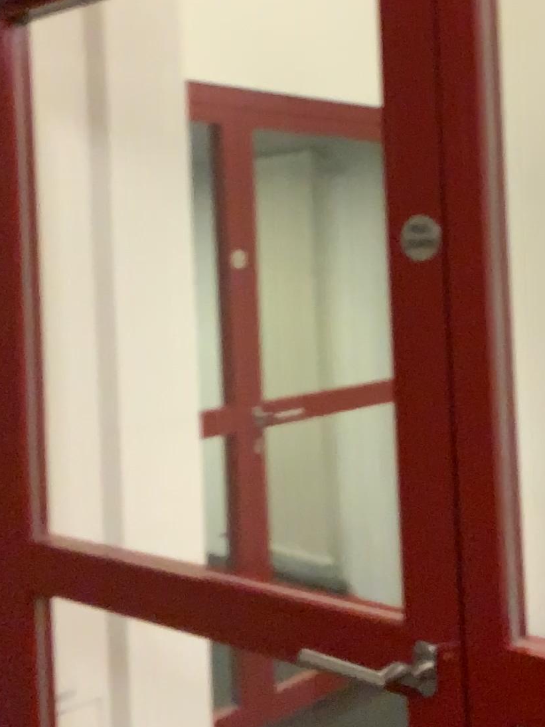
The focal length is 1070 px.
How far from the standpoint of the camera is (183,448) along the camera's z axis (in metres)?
2.77

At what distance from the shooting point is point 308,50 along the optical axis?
13.0ft

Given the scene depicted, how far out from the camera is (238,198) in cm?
310

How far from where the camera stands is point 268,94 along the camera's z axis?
133 inches

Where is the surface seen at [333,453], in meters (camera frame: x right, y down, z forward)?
(0.27, 0.39, 4.76)

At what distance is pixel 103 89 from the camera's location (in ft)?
8.08

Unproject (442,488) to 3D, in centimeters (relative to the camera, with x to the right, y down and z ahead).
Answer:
(22, 16, 137)

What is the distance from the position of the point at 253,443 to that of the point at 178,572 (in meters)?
1.36

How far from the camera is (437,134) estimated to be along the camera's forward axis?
4.39ft

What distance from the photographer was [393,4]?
133 cm

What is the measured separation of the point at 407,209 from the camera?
1.35 meters

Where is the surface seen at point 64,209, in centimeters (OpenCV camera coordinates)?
(-47, -35, 244)

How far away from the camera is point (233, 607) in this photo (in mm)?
1642

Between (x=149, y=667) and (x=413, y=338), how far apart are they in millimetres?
1506
